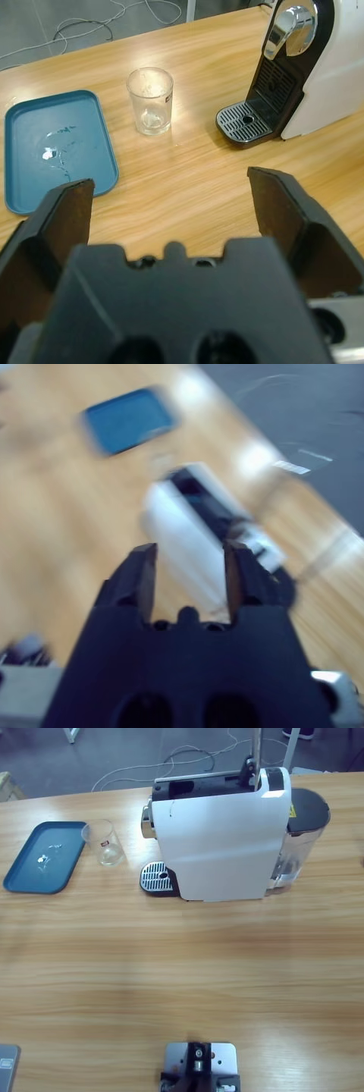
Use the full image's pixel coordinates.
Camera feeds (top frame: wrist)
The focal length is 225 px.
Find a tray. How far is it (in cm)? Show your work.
Pixel: (57, 149)
Opposite edges: (4, 163), (109, 136)
Apparent size = √((109 − 4)² + (163 − 136)²) = 108 px
Actual size ≈ 17.5 cm
Distance = focal length × actual size ÷ apparent size = 225 × 17.5 ÷ 108 = 36.5 cm
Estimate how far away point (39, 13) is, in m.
1.987
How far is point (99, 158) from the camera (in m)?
0.379
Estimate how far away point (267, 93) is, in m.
0.355
